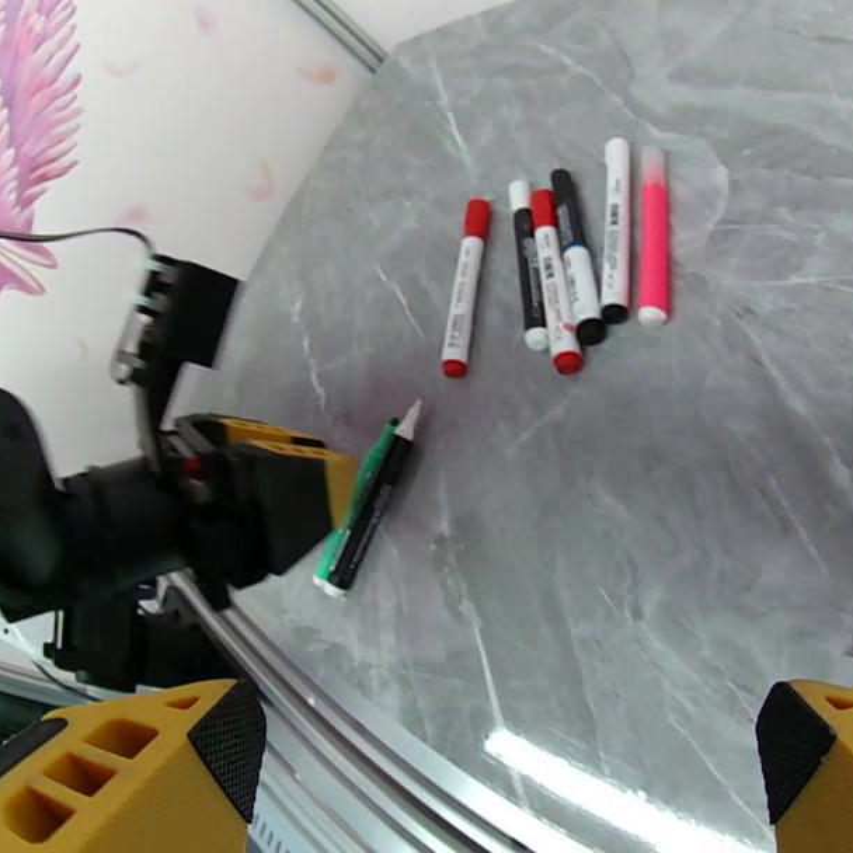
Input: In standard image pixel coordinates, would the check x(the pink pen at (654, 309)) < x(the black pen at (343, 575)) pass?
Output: no
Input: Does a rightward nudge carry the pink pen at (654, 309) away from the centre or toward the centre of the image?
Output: away from the centre
